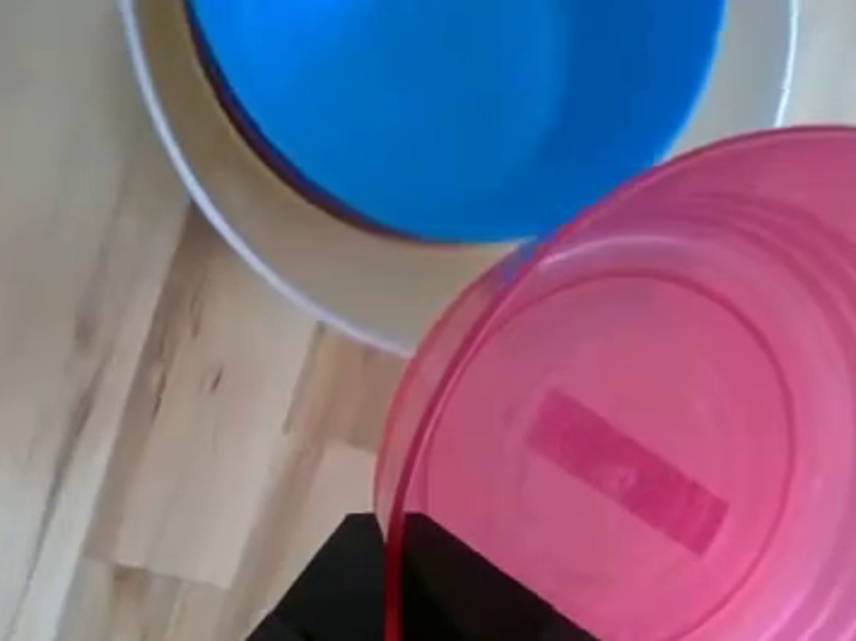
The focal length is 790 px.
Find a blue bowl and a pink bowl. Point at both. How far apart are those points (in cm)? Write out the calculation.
Blue bowl: at (459, 97), depth ≈ 20.9 cm
Pink bowl: at (731, 427), depth ≈ 14.5 cm
Difference across the image ≈ 9.5 cm
Depth difference = 20.9 - 14.5 = 6.4 cm
Total distance = √(difference across the image² + depth difference²) = √(9.5² + 6.4²) = 11.5 cm
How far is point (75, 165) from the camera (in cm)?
20.3
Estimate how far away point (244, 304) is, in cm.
22.0
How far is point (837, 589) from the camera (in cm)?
14.8
